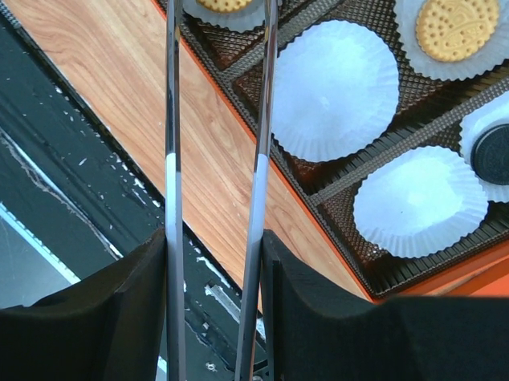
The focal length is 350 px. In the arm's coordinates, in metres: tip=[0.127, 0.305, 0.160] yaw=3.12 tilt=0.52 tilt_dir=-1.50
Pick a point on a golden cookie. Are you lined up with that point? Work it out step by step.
Golden cookie: at (456, 22)
Going straight down, the gripper lands at: (231, 155)
Error right in the image ≈ 0.147 m
Error up in the image ≈ 0.098 m
Image right, in the arm's axes = (cos(yaw), sin(yaw)) = (cos(3.12), sin(3.12)) = (-1.000, 0.022)
Image up, in the arm's axes = (-sin(yaw), cos(yaw)) = (-0.022, -1.000)
Move = error right × image right + error up × image up = 0.147 × (-1.000, 0.022) + 0.098 × (-0.022, -1.000) = (-0.149, -0.095) m
Goal = tip + move = (0.127, 0.305) + (-0.149, -0.095) = (-0.022, 0.210) m
Distance to move = √((-0.149)² + (-0.095)²) = 0.177 m
Lined up (within 0.02 m)? 0.177 ≥ 0.02, so no
